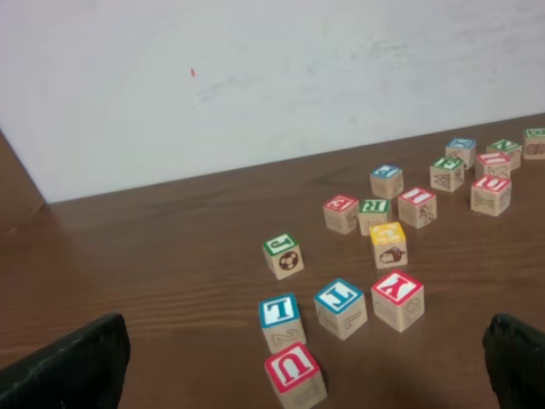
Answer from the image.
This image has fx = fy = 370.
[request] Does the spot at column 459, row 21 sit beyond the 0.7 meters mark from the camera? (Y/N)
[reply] N
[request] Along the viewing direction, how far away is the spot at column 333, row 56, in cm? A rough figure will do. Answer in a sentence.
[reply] The camera sees the spot at column 333, row 56 at a depth of 55 centimeters.
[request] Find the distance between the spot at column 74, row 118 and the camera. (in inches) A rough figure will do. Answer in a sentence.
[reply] Looking through the camera, the spot at column 74, row 118 is about 25 inches away.
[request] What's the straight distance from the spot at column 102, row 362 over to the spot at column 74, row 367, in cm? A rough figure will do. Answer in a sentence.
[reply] The direct distance between the spot at column 102, row 362 and the spot at column 74, row 367 works out to 1 centimeter.
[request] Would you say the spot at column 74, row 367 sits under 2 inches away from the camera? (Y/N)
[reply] N
